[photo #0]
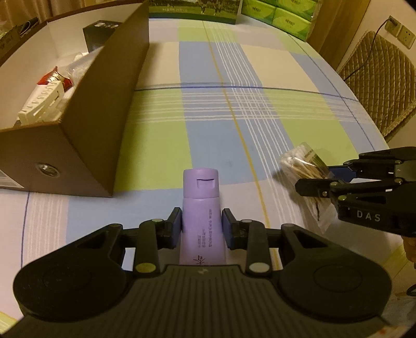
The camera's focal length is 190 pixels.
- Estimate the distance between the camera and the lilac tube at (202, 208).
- 13.4 cm.
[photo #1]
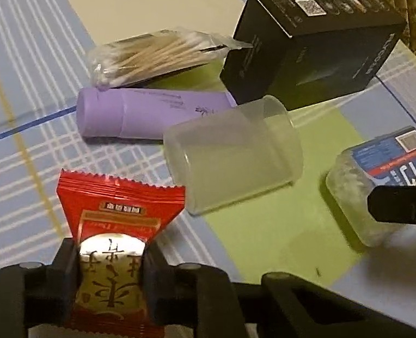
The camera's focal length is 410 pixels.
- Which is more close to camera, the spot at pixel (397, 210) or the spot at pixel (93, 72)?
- The spot at pixel (397, 210).
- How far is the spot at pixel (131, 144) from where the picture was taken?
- 23.8 cm.
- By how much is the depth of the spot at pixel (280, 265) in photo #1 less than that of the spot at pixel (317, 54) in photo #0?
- 22.7 cm.
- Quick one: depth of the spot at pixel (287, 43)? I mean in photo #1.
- 21.5 cm.
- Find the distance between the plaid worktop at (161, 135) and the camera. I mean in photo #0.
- 23.5 cm.
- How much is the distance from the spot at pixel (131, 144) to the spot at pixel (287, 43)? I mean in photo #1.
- 10.8 cm.
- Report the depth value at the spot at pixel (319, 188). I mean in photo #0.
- 15.0 cm.
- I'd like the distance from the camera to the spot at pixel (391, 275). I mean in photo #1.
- 24.2 cm.
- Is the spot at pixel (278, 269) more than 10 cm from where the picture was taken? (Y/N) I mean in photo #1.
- Y.
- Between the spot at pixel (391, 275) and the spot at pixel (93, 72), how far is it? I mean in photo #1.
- 22.7 cm.
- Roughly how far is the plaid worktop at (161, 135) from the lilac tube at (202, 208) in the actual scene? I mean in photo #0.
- 13.1 cm.
